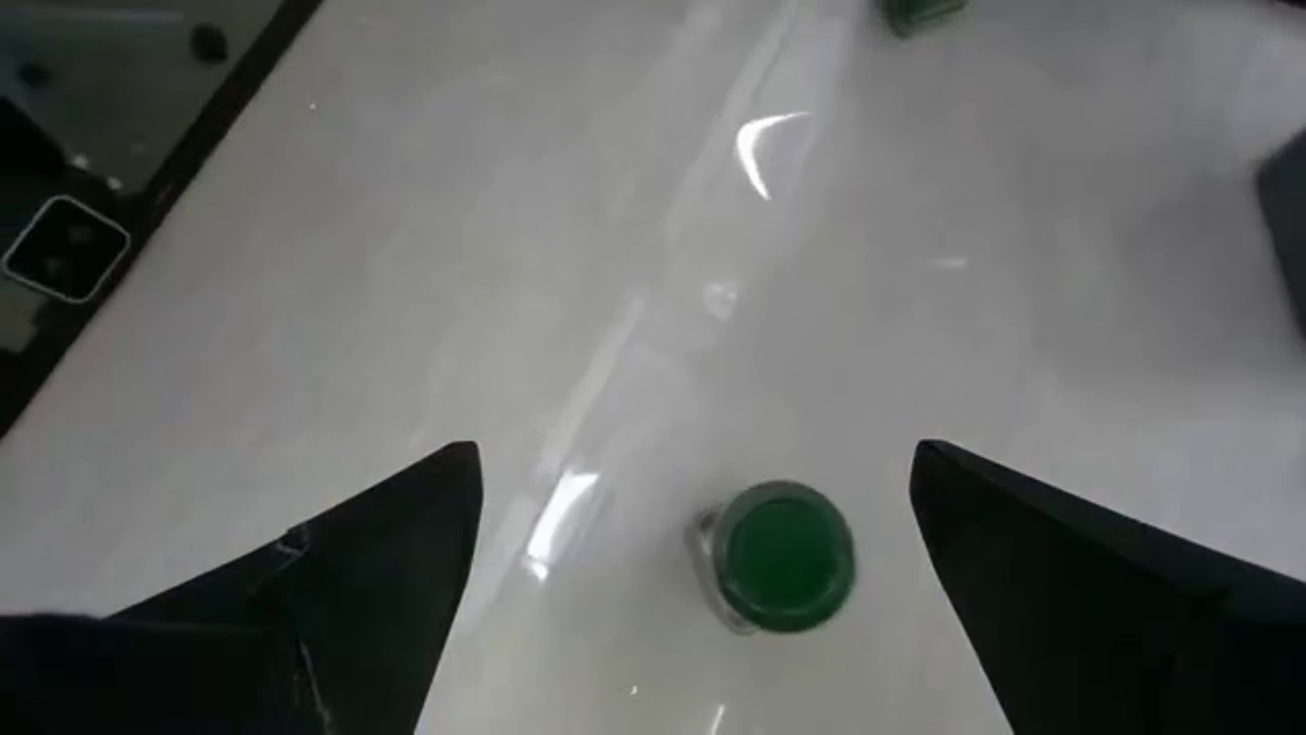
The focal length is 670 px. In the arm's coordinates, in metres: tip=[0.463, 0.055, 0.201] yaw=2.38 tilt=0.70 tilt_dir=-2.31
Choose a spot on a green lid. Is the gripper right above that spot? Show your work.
Green lid: at (786, 556)
Spot straight below the gripper: (683, 558)
Gap right in the image ≈ 0.027 m
Gap up in the image ≈ -0.007 m
Image right, in the arm's axes = (cos(yaw), sin(yaw)) = (cos(2.38), sin(2.38)) = (-0.724, 0.690)
Image up, in the arm's axes = (-sin(yaw), cos(yaw)) = (-0.690, -0.724)
Move = gap right × image right + gap up × image up = 0.027 × (-0.724, 0.690) + (-0.007) × (-0.690, -0.724) = (-0.015, 0.024) m
Goal = tip + move = (0.463, 0.055) + (-0.015, 0.024) = (0.448, 0.079) m
Length of the move = √((-0.015)² + 0.024²) = 0.028 m
Lined up (within 0.02 m)? 0.028 ≥ 0.02, so no
